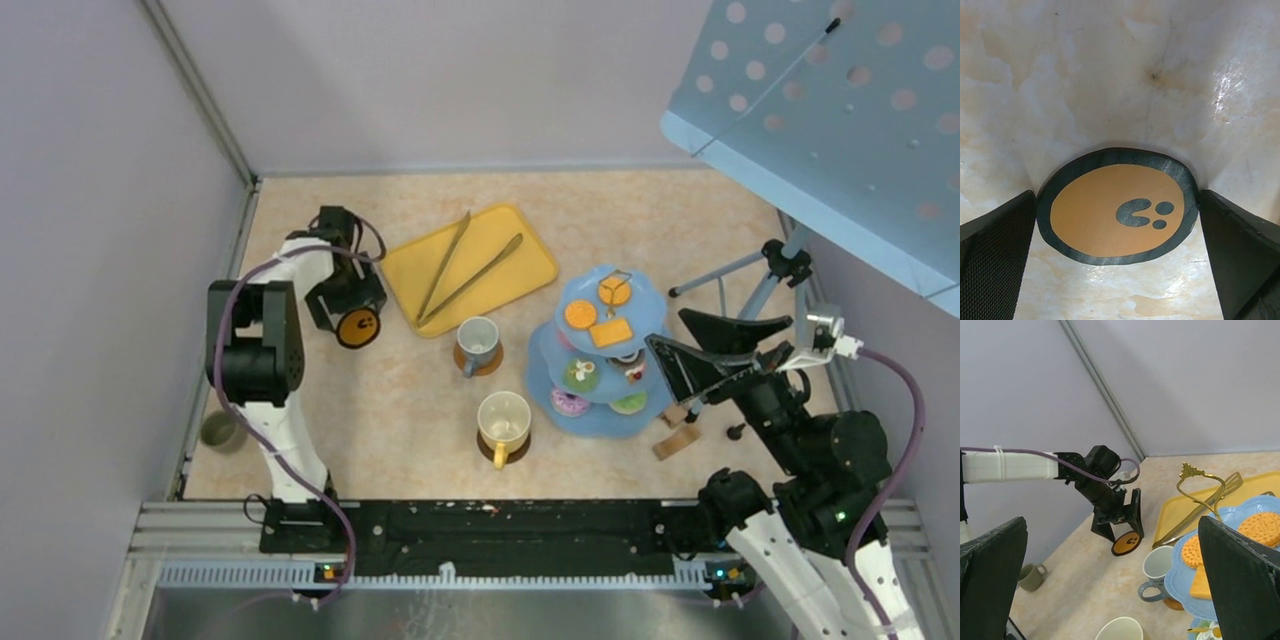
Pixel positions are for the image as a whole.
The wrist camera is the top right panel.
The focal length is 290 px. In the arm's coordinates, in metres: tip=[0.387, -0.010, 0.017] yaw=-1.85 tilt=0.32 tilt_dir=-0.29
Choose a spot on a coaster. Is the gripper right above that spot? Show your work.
Coaster: at (1098, 216)
Spot straight below the gripper: (1118, 197)
Gap right in the image ≈ -0.011 m
Gap up in the image ≈ -0.013 m
Image right, in the arm's axes = (cos(yaw), sin(yaw)) = (cos(-1.85), sin(-1.85)) = (-0.276, -0.961)
Image up, in the arm's axes = (-sin(yaw), cos(yaw)) = (0.961, -0.276)
Move = gap right × image right + gap up × image up = -0.011 × (-0.276, -0.961) + (-0.013) × (0.961, -0.276) = (-0.009, 0.014) m
Goal = tip + move = (0.387, -0.010) + (-0.009, 0.014) = (0.378, 0.004) m
Length of the move = √((-0.009)² + 0.014²) = 0.017 m
Lined up (within 0.02 m)? 0.017 < 0.02, so yes
